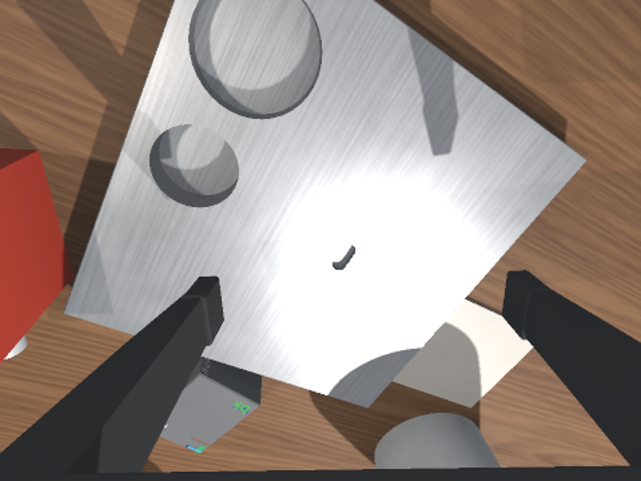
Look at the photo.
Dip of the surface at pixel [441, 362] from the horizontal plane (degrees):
0 deg
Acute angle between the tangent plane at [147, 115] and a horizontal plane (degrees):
0 deg
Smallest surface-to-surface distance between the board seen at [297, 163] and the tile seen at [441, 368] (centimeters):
0.8 centimeters
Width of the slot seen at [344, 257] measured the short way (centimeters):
0.7 centimeters
